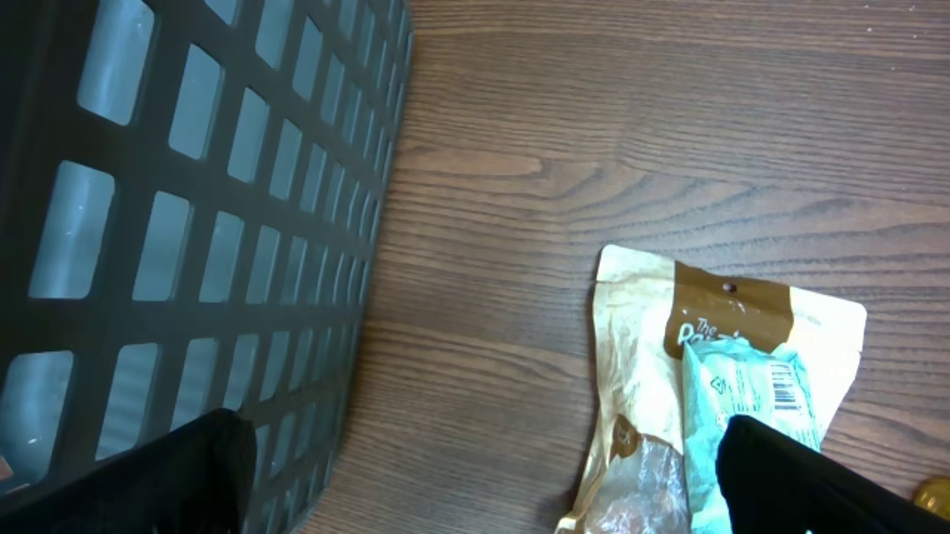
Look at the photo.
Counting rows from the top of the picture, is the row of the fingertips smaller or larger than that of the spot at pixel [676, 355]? larger
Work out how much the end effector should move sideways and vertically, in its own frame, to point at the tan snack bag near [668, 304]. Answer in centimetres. right by 10.9 centimetres, down by 6.6 centimetres
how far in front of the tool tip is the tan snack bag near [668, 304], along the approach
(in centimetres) 16.5 centimetres
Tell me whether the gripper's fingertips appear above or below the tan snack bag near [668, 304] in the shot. below
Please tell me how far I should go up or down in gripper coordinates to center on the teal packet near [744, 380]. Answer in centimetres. down by 8.8 centimetres
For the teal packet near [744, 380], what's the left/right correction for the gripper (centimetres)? right by 13.8 centimetres
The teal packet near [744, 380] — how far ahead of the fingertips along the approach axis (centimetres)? 12.5 centimetres
